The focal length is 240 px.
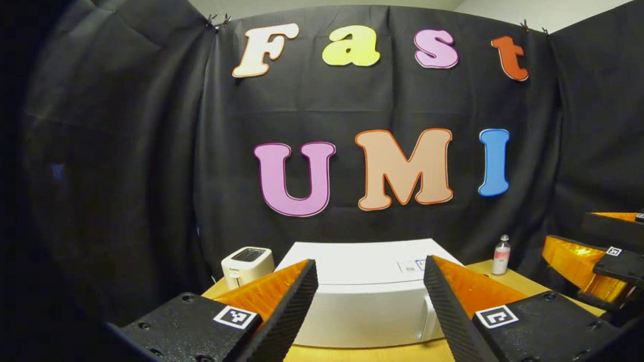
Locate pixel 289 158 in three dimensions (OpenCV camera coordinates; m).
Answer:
(-0.115, -0.084, 0.810)

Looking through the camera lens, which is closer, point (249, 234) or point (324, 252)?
point (324, 252)

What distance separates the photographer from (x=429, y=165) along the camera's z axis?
28.43 inches

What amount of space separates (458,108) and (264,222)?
0.856 meters

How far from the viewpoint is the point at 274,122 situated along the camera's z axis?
81.4cm

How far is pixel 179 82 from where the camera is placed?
0.732m

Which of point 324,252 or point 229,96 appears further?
point 229,96

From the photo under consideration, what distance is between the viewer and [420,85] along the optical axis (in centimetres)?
73.5

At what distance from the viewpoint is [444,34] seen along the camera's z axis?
2.316 feet

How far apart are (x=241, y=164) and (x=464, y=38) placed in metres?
1.098

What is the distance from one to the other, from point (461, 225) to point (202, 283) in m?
1.055

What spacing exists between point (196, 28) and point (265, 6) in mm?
548

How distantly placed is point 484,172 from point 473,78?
0.426 meters

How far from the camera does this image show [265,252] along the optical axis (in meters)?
0.739

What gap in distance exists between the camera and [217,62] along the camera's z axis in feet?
2.699

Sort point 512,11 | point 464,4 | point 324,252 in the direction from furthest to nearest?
point 464,4 > point 512,11 > point 324,252

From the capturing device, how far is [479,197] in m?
0.709

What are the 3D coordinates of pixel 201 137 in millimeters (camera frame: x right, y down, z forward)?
(-495, -178, 846)

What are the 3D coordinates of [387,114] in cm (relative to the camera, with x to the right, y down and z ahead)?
(21.9, -25.7, 75.2)

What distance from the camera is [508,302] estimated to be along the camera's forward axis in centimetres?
6.5

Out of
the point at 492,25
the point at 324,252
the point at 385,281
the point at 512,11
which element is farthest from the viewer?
the point at 512,11

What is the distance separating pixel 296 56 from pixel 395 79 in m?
0.400

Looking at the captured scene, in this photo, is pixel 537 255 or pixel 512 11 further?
pixel 512 11
